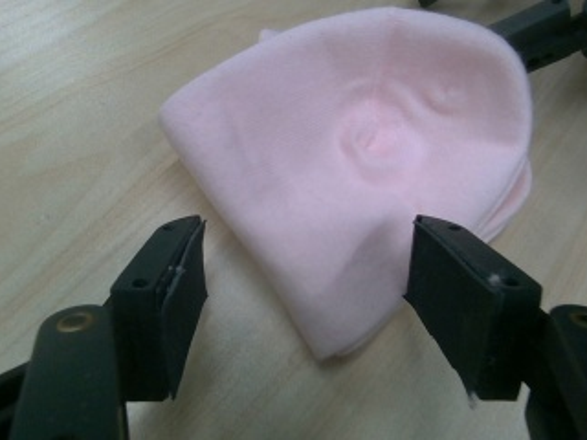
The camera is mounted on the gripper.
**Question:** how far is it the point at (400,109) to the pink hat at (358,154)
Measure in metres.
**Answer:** ~0.020 m

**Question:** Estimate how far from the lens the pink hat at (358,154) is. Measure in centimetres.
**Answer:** It's about 12.1 cm away.

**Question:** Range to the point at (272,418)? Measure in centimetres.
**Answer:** About 10.1 cm.

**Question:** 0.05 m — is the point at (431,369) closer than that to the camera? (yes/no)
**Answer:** no

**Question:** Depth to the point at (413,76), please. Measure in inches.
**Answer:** Its depth is about 4.9 in.

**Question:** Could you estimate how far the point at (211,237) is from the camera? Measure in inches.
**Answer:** Somewhere near 4.7 in.

